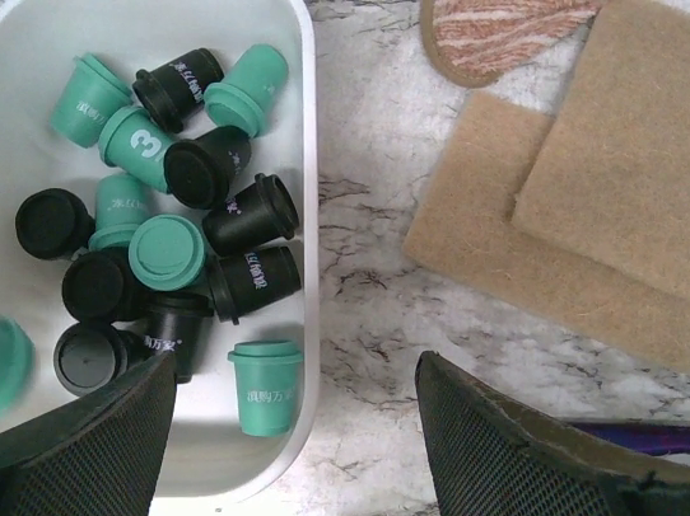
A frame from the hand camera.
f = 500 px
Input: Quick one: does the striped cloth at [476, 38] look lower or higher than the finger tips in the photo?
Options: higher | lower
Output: higher
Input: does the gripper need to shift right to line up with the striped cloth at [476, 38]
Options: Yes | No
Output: Yes
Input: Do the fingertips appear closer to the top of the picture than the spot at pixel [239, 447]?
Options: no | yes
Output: yes
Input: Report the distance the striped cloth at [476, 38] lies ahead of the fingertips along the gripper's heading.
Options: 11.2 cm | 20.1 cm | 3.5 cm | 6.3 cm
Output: 20.1 cm
